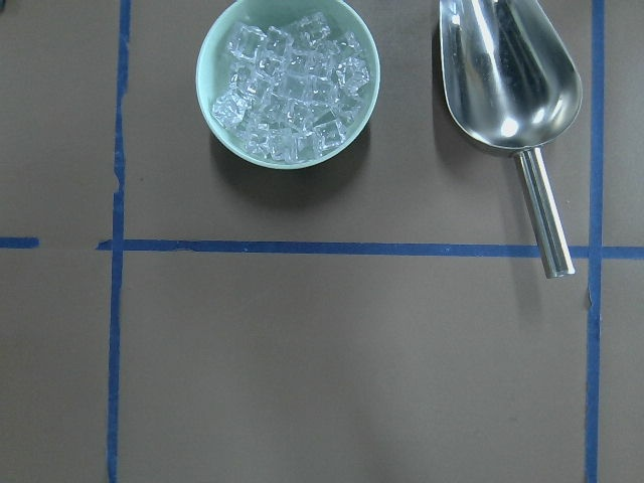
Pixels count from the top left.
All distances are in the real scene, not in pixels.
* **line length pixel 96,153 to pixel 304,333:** 240 mm
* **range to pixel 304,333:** 394 mm
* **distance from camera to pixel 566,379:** 379 mm
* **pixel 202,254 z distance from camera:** 400 mm
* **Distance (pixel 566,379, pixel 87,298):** 410 mm
